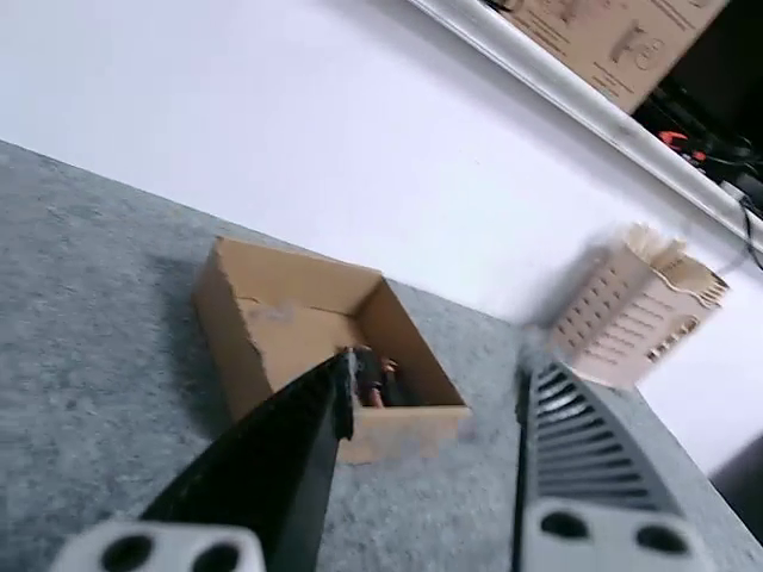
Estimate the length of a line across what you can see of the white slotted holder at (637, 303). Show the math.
True size ≈ 14.8 cm
Edge pixels: (590, 269), (672, 349)
Size in the image = √((672 - 590)² + (349 - 269)²) = 115 px
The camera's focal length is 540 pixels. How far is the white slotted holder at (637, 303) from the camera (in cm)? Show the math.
Distance = focal length × true size / size in the image = 540 × 14.8 / 115 = 69.5 cm
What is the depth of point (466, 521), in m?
0.363
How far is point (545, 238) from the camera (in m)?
0.648
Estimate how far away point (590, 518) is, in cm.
7.7
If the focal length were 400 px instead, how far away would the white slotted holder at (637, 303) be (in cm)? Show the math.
Distance = focal length × true size / size in the image = 400 × 14.8 / 115 = 51.5 cm
